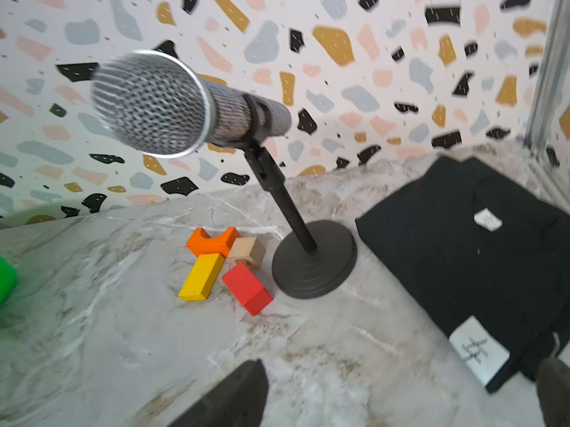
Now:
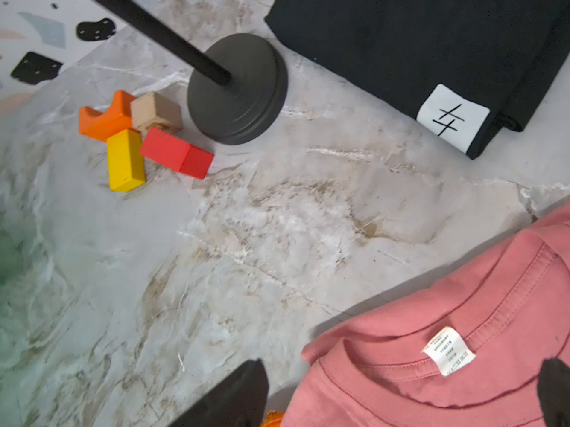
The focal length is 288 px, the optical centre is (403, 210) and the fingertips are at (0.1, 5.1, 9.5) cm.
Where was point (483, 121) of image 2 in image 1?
[503, 363]
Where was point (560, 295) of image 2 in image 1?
out of view
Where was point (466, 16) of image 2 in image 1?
[501, 274]
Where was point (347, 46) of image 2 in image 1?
[408, 261]
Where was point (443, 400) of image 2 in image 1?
out of view
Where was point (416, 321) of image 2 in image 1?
out of view
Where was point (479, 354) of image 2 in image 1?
out of view
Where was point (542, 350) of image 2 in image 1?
out of view
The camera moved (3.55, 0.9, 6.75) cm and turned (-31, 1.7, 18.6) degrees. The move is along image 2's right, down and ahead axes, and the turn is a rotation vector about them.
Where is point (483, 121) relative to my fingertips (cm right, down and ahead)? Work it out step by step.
Same point in image 1: (503, 363)
Lens distortion: small, but non-square pixels can throw off triangulation
Depth by eye ≈ 22.7 cm
Right of the camera ≈ 6.3 cm
Down from the camera ≈ -6.5 cm
Offset = (right, down, depth) - fingertips = (6.3, -6.5, 22.7) - (0.1, 5.1, 9.5) = (6.2, -11.6, 13.2) cm
Between the fingers? no
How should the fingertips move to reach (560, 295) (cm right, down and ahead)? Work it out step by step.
Same point in image 1: out of view, so can't triangulate
Depth by eye ≈ 19.5 cm
Right of the camera ≈ 10.7 cm
Down from the camera ≈ 5.4 cm
Offset = (right, down, depth) - fingertips = (10.7, 5.4, 19.5) - (0.1, 5.1, 9.5) = (10.6, 0.3, 10.0) cm
Between the fingers? no
